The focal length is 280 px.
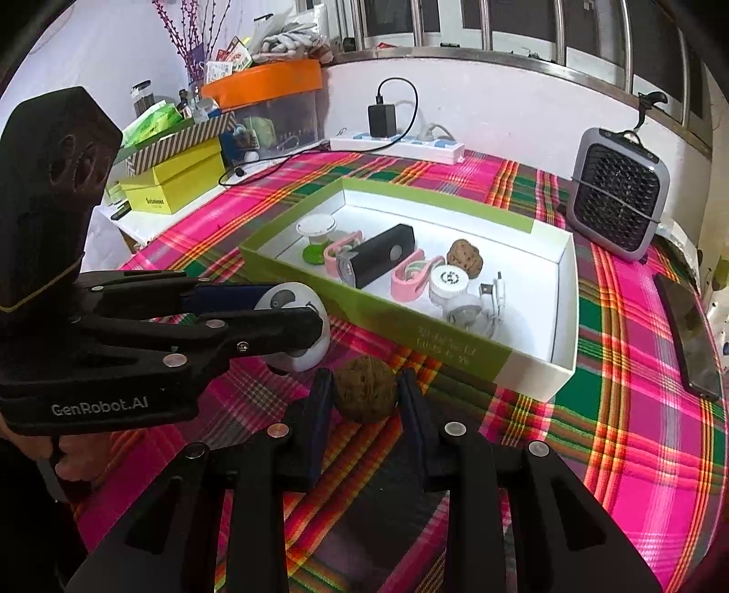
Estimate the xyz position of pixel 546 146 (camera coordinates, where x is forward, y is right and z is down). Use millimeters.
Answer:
(374, 340, -296)

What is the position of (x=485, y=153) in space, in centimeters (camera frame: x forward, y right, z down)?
(45.5, 24.3, -30.1)

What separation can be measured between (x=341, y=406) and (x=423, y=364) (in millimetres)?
71

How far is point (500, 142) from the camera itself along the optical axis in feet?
1.387

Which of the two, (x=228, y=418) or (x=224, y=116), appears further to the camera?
(x=224, y=116)

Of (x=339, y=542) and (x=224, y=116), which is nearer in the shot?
(x=339, y=542)

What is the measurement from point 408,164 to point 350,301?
334 mm

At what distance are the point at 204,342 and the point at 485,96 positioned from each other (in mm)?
574

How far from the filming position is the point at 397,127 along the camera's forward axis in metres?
0.519

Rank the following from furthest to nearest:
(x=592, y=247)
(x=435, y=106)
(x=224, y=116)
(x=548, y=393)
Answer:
(x=435, y=106), (x=224, y=116), (x=592, y=247), (x=548, y=393)

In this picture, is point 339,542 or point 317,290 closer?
point 339,542

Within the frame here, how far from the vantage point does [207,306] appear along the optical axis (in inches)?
5.15

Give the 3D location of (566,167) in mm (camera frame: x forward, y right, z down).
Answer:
(372, 381, -259)

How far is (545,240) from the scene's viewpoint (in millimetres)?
207

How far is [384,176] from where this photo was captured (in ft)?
1.223

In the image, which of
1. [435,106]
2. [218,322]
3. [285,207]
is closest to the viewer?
[218,322]

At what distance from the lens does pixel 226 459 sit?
67mm

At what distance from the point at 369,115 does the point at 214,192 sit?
1.043 ft

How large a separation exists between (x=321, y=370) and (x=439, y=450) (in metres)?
0.062

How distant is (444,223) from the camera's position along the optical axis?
25.7 centimetres

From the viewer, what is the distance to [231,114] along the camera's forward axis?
0.395m

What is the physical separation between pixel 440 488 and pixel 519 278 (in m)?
0.190

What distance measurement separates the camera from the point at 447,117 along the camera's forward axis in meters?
0.449
